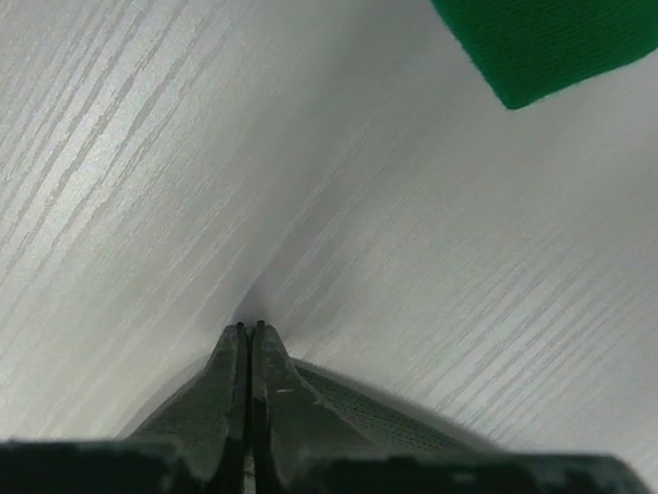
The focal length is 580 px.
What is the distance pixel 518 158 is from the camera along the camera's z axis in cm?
13.7

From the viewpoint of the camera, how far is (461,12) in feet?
0.282

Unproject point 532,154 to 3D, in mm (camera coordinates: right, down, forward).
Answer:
(46, -21, 137)

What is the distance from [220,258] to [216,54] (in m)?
0.047

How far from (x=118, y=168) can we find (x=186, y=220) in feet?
0.064

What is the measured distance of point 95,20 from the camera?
117mm

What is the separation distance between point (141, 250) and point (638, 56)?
10.6cm

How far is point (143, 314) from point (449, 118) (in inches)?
3.45

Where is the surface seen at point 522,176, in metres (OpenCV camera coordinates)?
(0.044, -0.016, 0.139)

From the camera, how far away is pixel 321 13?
0.121m

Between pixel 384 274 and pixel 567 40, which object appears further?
pixel 384 274

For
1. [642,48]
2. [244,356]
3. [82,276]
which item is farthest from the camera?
[82,276]

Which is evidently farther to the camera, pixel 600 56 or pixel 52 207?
pixel 52 207

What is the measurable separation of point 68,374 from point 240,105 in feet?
0.282

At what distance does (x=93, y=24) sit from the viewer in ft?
0.384

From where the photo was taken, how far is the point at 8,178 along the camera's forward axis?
0.415ft

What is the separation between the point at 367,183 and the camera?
136 millimetres

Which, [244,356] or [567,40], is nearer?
[567,40]

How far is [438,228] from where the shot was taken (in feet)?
0.465

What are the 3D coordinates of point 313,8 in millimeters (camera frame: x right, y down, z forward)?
(-4, -49, 121)

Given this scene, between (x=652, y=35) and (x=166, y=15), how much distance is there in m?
0.087

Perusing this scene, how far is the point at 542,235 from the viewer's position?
0.475ft

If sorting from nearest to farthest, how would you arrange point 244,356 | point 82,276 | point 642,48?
1. point 642,48
2. point 244,356
3. point 82,276
